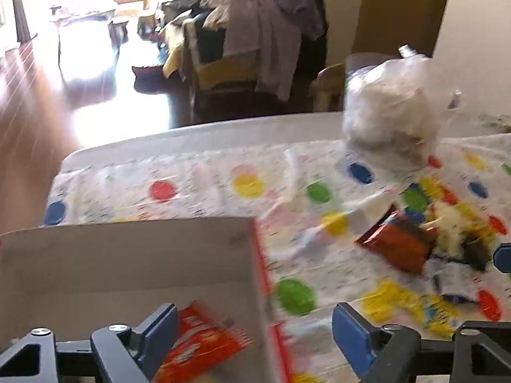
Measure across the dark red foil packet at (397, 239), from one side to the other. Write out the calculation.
True size ≈ 6.5 cm
Opposite edges: (386, 262), (409, 217)
Size in the image = sqrt((409 - 386)^2 + (262 - 217)^2) = 51 px
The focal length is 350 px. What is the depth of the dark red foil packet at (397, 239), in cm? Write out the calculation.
Depth = focal length * true size / size in the image = 350 * 6.5 / 51 = 44.6 cm
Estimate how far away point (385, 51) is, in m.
2.250
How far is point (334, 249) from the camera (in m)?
0.458
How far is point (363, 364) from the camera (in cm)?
10.6
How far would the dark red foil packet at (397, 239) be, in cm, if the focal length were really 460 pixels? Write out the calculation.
Depth = focal length * true size / size in the image = 460 * 6.5 / 51 = 58.6 cm
